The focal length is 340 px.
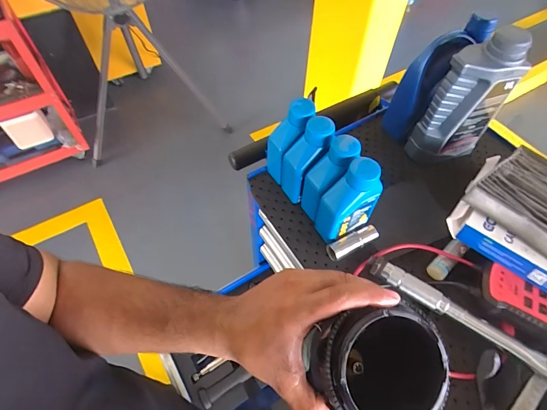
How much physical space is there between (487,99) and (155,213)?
1785mm

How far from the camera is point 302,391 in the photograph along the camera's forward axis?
0.277 meters

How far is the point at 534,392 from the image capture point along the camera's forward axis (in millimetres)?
406

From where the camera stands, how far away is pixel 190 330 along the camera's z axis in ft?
1.028

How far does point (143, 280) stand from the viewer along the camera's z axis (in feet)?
1.224

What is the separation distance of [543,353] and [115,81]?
259.4cm

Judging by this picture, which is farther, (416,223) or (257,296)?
(416,223)

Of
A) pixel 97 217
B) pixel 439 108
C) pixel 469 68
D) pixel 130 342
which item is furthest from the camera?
pixel 97 217

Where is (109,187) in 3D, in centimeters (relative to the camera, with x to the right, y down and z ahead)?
(-92.7, -9.8, 194.1)

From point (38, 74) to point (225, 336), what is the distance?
5.294ft

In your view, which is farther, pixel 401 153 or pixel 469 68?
pixel 401 153

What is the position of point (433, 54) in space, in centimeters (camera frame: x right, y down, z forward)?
(26.1, -24.5, 55.0)

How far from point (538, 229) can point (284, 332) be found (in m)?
0.392

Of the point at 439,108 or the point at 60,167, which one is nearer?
the point at 439,108

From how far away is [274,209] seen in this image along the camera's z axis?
559 mm

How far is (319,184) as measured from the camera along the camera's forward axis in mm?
483

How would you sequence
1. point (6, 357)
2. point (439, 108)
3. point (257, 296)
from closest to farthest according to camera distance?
point (6, 357) → point (257, 296) → point (439, 108)

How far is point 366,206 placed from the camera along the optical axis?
47.6 centimetres

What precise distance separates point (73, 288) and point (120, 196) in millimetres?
1727

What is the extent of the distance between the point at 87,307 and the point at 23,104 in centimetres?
168.1

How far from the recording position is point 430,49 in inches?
21.36

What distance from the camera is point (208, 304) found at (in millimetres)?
328

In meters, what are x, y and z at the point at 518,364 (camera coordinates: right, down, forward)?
(0.307, 0.200, 0.421)
